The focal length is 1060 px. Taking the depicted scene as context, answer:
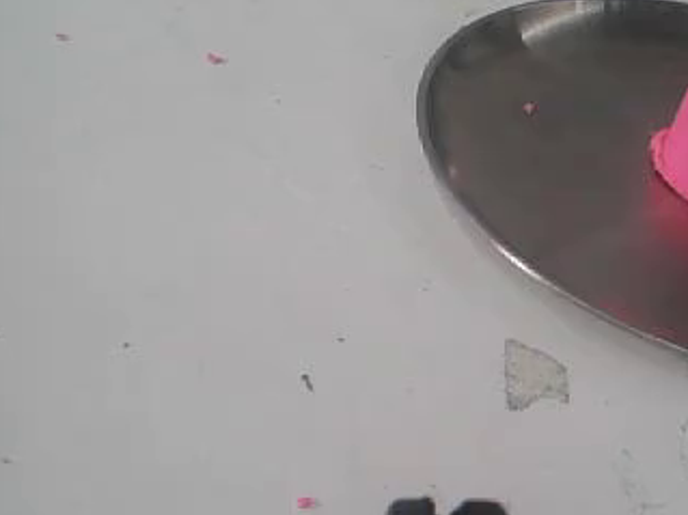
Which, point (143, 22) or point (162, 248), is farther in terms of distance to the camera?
point (143, 22)

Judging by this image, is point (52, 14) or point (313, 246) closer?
point (313, 246)

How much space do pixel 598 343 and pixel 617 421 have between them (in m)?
0.04

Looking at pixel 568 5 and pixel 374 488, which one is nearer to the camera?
pixel 374 488

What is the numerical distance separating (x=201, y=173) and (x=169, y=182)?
0.01 m

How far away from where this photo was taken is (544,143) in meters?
0.43

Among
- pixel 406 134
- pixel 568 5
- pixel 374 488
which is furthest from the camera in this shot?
pixel 568 5

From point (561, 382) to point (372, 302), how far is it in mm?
68

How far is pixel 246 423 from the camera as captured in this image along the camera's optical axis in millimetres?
312

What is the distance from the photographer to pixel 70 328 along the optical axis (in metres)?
0.33

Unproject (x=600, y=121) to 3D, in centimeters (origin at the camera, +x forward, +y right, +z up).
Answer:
(45.2, 11.0, 5.9)

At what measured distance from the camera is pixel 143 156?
40.5 centimetres

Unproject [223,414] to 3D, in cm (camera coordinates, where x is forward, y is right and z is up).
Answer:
(31.3, -3.5, -4.6)

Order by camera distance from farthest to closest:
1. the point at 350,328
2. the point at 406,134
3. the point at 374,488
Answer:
1. the point at 406,134
2. the point at 350,328
3. the point at 374,488

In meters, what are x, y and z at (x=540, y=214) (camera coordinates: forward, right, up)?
(0.398, 0.074, 0.016)

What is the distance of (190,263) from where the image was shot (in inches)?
14.24

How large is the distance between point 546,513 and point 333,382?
76mm

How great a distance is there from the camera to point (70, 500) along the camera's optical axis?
0.942ft

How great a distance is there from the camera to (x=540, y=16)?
49.9 centimetres

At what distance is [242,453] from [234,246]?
9.0 centimetres

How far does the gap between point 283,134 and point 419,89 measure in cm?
6.0

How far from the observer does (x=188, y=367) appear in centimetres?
32.6

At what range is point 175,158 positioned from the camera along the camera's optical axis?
406mm
